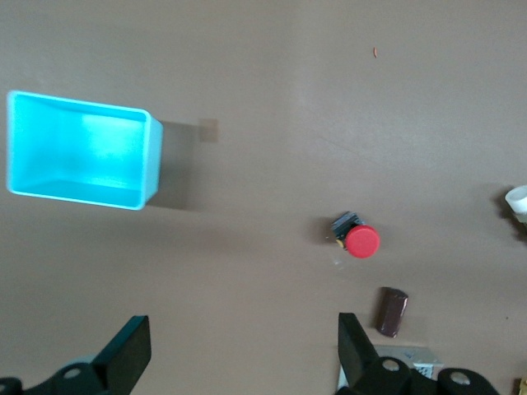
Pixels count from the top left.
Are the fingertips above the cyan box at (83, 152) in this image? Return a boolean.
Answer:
false
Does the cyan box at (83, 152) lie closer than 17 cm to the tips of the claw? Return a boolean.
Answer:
false
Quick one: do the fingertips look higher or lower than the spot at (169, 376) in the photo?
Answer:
higher
